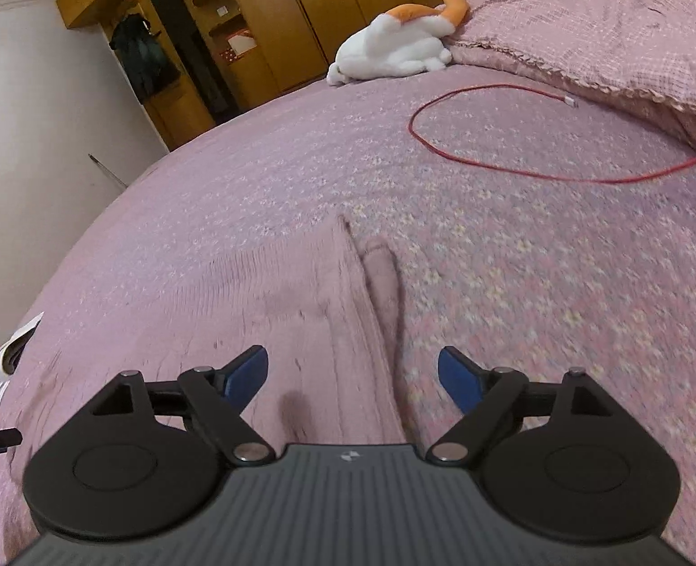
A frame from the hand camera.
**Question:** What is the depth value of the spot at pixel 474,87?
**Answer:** Around 46.4 cm.

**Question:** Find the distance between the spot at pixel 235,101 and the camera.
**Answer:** Roughly 259.8 cm from the viewpoint.

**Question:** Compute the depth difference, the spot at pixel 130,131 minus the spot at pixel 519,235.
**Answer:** The gap is 216.0 cm.

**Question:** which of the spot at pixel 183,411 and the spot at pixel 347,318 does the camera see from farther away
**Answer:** It would be the spot at pixel 347,318.

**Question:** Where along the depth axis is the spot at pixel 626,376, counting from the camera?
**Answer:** Depth: 12.3 cm.

